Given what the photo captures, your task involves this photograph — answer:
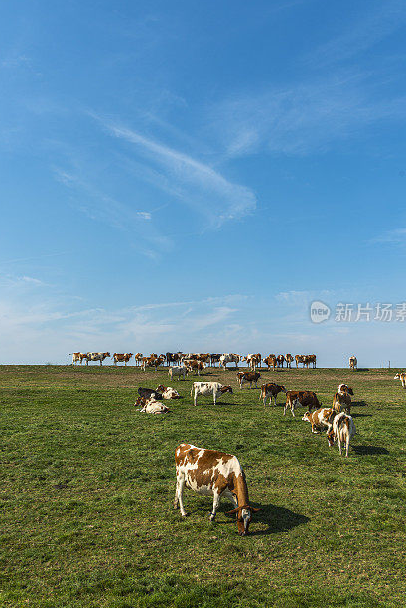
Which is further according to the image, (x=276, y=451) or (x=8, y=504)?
(x=276, y=451)

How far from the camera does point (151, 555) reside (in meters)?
9.64

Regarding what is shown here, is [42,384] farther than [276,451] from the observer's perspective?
Yes

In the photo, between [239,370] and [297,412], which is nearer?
[297,412]

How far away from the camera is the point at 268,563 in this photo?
9.26 metres

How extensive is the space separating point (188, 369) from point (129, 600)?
4264cm

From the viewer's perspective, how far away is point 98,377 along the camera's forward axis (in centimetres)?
4843

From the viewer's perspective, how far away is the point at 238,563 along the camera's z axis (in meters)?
9.25

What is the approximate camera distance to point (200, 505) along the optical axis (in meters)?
12.7

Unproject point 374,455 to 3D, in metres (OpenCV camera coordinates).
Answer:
(7.43, 6.66, 17.83)

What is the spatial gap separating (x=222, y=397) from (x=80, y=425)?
14447 millimetres

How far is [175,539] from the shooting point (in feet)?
34.1

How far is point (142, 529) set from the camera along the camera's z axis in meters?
11.0

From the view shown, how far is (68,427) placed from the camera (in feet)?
73.2

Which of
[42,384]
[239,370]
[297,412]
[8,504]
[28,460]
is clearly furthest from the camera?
[239,370]

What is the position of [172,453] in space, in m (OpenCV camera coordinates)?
(-1.33, 6.54, 17.75)

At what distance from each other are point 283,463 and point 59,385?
2915 cm

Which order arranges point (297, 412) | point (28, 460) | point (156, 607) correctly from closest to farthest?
point (156, 607) < point (28, 460) < point (297, 412)

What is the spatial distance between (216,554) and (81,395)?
2626 centimetres

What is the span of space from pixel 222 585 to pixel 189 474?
380 centimetres

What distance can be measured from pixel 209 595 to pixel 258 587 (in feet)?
3.40

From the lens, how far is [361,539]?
1044 centimetres

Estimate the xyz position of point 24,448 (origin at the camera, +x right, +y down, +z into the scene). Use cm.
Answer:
(-801, 658, 1844)
